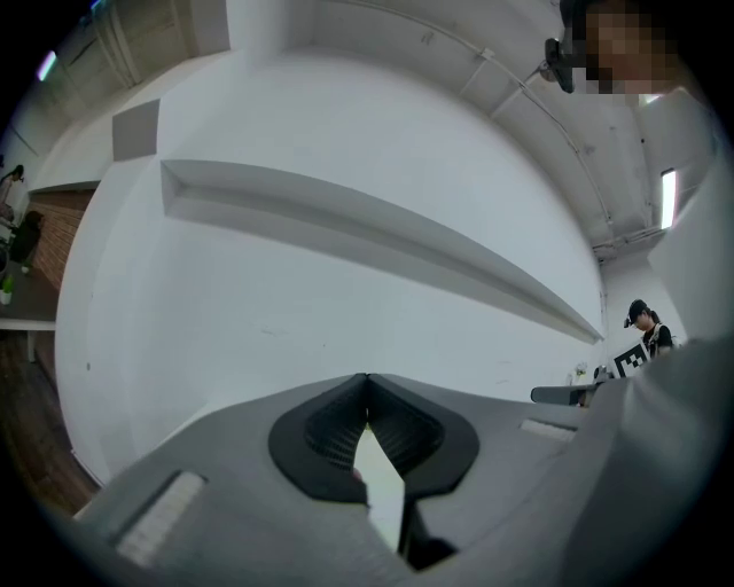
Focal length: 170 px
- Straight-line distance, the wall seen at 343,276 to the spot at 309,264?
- Approximately 0.126m
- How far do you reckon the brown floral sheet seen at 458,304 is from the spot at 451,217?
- Not in frame
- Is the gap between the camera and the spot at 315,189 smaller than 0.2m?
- No
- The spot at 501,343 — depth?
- Approximately 0.756m
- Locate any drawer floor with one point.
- Not found
